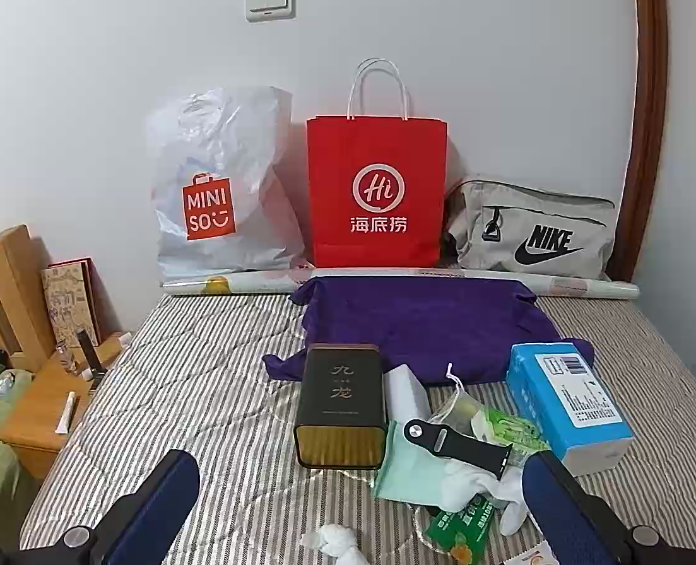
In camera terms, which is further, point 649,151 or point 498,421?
point 649,151

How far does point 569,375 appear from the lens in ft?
1.173

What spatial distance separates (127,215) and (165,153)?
0.848ft

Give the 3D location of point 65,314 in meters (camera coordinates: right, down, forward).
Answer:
(-0.699, 0.050, 0.772)

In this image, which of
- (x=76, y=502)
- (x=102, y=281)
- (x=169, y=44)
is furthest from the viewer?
(x=102, y=281)

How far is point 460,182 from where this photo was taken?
67.5cm

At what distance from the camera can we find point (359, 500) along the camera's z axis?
30.2 centimetres

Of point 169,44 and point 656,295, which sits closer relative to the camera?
point 169,44

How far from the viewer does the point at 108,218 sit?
0.744 meters

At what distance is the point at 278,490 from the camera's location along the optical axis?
0.310 meters

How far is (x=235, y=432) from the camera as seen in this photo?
37.6cm

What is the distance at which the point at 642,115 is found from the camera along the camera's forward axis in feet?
2.058

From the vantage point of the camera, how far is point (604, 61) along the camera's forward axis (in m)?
0.609

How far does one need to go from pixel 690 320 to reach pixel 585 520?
0.818 meters

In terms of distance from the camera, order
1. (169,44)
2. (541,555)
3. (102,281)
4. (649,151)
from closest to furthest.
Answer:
(541,555) → (169,44) → (649,151) → (102,281)

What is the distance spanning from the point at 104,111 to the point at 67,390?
59.2 cm

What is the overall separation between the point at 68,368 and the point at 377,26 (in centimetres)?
93.8

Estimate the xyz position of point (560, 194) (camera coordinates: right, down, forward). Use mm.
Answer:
(393, -179, 639)

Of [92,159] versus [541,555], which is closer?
[541,555]

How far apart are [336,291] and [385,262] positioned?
143mm

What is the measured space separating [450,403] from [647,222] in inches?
29.65

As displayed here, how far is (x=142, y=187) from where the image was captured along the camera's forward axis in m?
0.723

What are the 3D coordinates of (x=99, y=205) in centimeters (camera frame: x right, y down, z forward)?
(-55.2, -19.2, 73.0)
